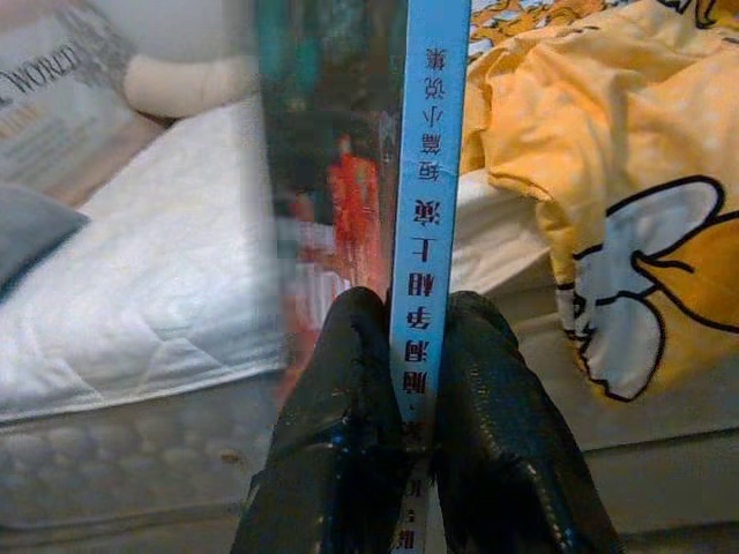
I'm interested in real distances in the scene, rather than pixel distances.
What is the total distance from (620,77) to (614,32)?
0.06m

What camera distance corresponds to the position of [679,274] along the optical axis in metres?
0.39

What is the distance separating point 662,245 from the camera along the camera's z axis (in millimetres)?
395

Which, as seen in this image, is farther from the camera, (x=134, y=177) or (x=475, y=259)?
(x=134, y=177)

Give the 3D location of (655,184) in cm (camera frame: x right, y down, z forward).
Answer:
(24.2, -7.6, 39.1)

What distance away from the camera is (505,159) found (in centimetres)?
42.1

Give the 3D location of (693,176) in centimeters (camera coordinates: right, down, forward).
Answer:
(26.8, -8.1, 38.2)

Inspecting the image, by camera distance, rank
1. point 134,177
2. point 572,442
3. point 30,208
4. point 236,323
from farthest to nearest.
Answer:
point 134,177, point 30,208, point 236,323, point 572,442

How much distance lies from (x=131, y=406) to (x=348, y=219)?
21.54 inches

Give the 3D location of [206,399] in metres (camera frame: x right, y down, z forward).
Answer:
(-0.192, 0.149, 0.551)

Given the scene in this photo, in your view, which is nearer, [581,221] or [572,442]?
[572,442]

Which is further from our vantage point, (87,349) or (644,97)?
(87,349)

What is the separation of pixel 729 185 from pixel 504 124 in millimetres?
187

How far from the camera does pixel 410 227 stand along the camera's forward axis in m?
0.07

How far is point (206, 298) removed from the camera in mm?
537

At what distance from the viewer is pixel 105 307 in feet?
1.98

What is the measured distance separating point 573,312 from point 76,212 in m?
0.92

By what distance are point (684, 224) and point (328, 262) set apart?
369 mm

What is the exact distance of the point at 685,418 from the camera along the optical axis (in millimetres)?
518

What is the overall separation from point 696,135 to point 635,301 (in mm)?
146

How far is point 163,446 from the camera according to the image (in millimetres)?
597

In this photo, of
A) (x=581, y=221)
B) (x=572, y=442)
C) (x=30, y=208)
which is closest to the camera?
(x=572, y=442)

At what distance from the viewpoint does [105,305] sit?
1.994ft
